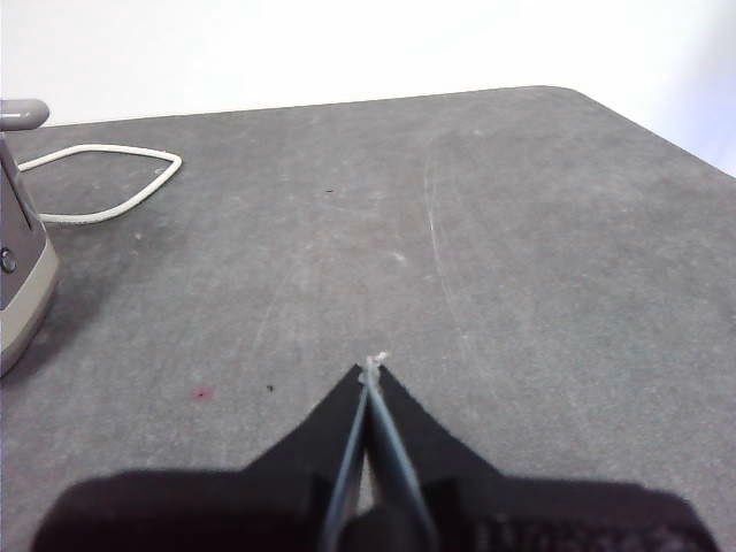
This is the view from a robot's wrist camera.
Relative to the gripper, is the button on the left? Yes.
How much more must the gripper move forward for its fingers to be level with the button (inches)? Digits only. 6.0
